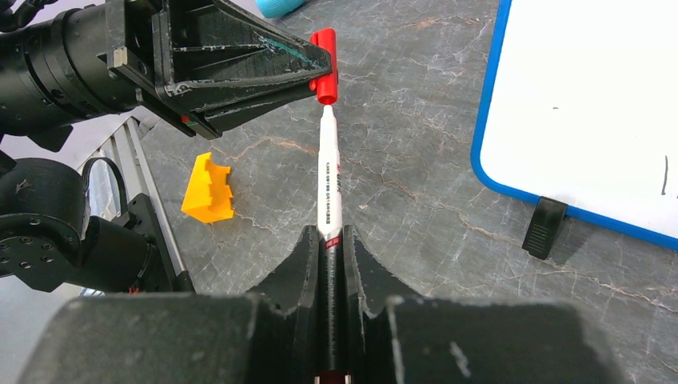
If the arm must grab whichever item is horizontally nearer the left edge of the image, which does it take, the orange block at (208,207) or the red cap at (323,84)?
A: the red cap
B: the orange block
B

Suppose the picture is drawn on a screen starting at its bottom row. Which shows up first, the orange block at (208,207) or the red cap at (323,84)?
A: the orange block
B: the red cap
A

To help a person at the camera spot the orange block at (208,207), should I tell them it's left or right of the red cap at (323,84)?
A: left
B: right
A

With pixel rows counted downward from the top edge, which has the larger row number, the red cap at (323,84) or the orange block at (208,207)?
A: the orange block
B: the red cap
A

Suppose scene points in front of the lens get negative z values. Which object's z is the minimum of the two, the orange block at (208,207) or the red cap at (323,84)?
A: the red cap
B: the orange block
B

